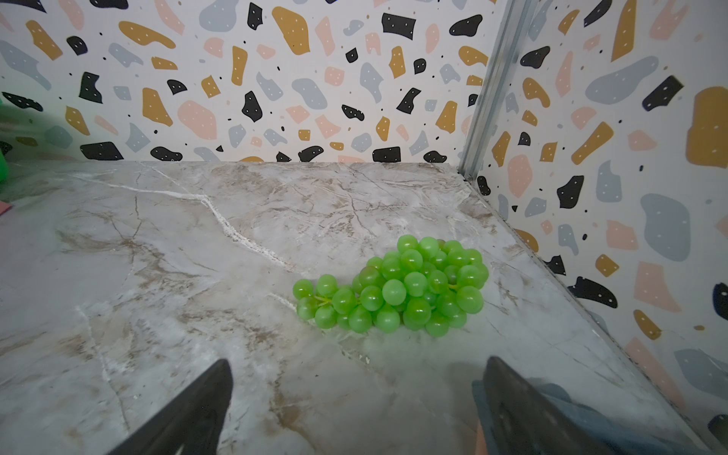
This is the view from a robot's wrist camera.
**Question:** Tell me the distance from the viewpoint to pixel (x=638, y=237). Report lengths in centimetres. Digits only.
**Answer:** 26.0

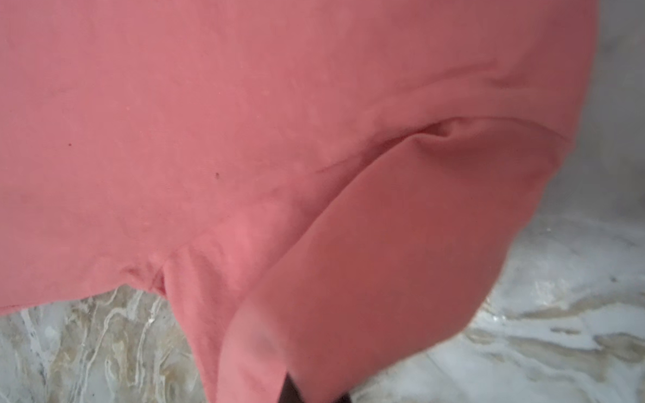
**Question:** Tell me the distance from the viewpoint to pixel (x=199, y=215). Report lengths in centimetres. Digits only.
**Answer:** 17.5

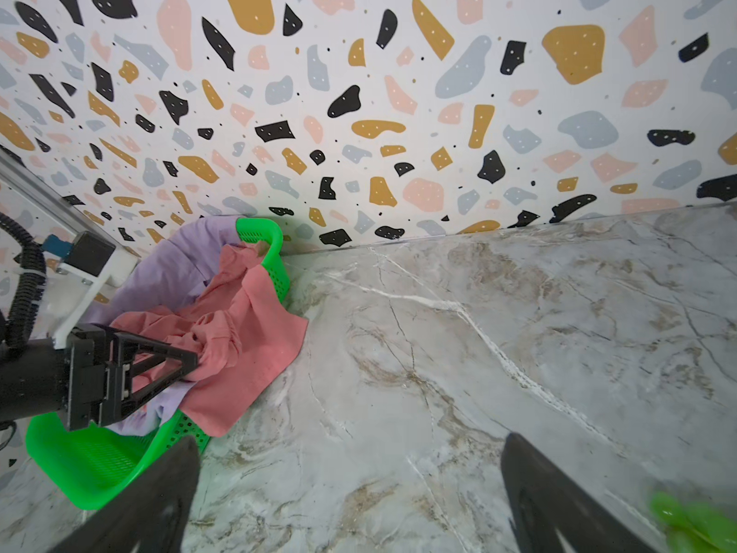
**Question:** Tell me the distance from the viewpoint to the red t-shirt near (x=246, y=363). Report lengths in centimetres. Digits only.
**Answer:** 36.5

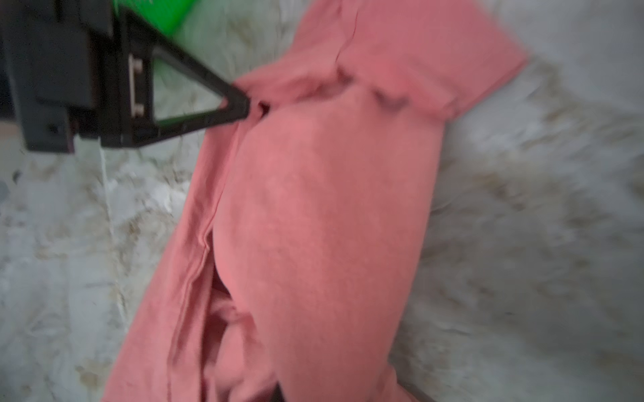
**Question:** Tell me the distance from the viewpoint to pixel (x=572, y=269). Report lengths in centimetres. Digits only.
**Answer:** 13.7

